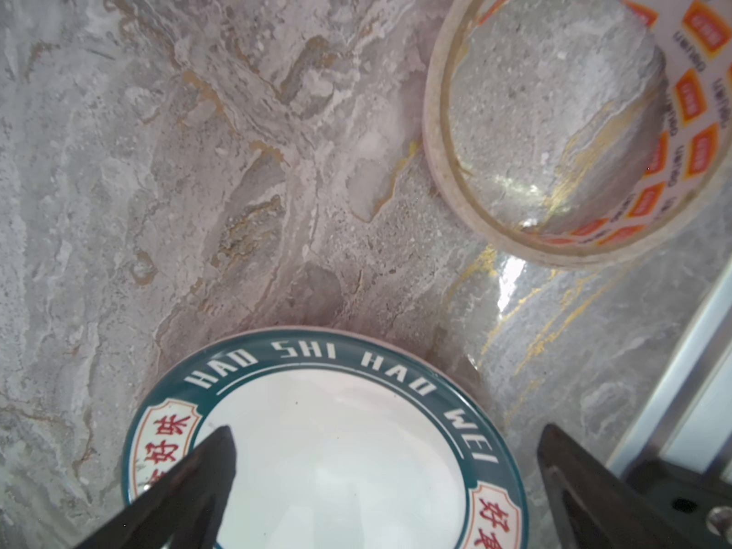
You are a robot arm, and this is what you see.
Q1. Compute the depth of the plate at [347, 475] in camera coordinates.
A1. 0.149 m

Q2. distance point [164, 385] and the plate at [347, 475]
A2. 0.088 m

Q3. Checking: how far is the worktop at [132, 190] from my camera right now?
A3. 0.133 m

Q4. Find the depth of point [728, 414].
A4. 0.122 m

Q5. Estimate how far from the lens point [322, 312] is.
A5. 0.135 m

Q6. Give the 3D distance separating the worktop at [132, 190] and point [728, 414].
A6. 0.265 m

